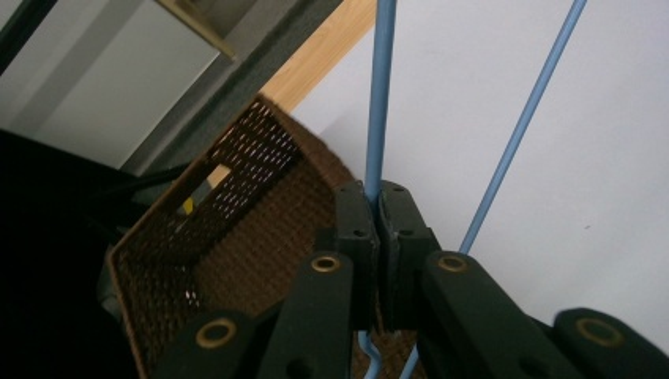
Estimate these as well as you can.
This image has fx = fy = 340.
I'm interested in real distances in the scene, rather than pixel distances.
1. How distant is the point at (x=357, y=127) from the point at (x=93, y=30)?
108.0 cm
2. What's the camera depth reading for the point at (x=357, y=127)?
42.2 cm
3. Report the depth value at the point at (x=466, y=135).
36.1 cm
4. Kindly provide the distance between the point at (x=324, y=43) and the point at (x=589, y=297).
43.3 cm
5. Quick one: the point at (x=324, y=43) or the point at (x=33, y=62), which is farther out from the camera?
the point at (x=33, y=62)
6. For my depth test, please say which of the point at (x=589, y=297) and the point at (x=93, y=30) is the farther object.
the point at (x=93, y=30)
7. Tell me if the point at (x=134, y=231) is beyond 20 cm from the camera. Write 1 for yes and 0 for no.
1
